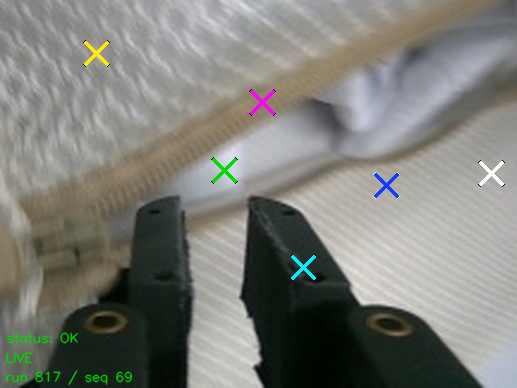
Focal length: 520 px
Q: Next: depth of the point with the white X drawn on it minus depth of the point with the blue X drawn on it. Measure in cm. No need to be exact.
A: 3 centimeters
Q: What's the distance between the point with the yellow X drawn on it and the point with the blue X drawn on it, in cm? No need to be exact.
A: 13 centimeters
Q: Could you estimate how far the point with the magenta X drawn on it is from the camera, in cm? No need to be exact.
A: 11 centimeters
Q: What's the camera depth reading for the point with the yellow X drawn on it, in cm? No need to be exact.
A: 11 centimeters
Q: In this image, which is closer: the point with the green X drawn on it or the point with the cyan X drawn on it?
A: The point with the cyan X drawn on it
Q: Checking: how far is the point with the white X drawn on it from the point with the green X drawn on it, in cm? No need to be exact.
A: 13 centimeters
